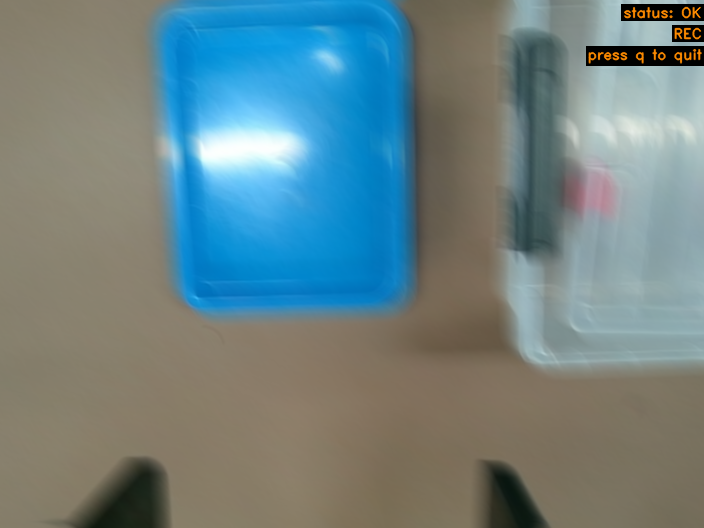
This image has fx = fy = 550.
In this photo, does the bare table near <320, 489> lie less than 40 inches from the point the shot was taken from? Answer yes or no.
Yes.
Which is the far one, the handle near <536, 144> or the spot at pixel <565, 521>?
The spot at pixel <565, 521>.
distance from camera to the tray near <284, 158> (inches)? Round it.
Approximately 25 inches.
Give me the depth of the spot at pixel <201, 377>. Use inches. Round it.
Approximately 26 inches.
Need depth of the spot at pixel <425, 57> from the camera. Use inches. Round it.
Approximately 24 inches.
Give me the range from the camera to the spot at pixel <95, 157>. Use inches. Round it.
Approximately 25 inches.
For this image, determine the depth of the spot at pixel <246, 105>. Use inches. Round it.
Approximately 24 inches.
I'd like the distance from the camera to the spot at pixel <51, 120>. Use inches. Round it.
Approximately 25 inches.
